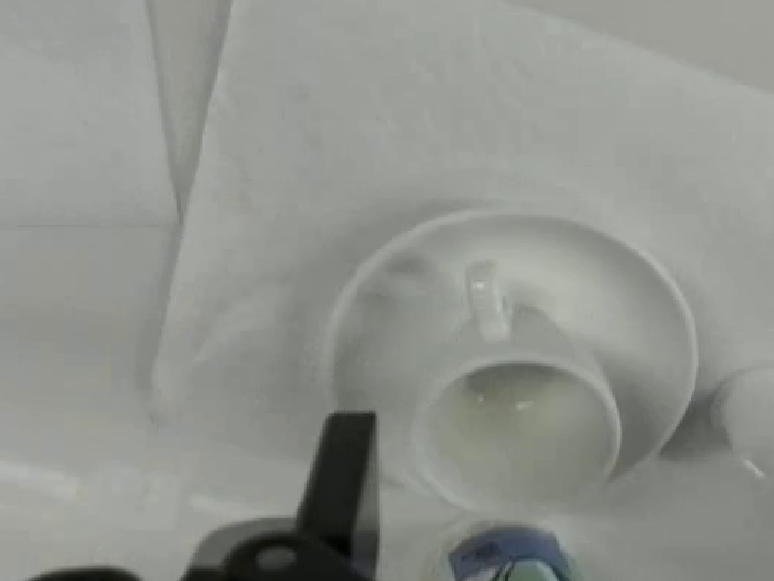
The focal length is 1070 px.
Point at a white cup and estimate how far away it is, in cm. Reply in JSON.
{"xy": [511, 404], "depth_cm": 37.2}
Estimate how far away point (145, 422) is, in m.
0.385
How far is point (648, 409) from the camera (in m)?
0.365
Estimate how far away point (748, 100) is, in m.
0.316
